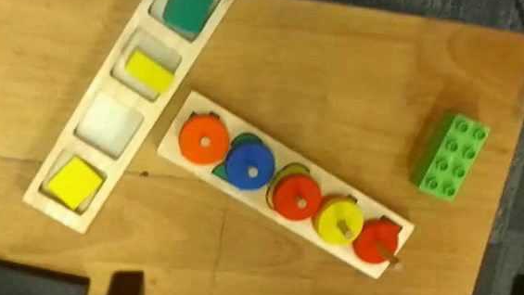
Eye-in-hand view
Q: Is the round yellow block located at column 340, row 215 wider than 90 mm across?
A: no
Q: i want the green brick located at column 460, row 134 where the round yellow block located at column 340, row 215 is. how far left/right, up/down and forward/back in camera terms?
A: left: 90 mm, down: 62 mm, forward: 6 mm
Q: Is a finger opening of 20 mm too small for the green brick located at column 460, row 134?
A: yes
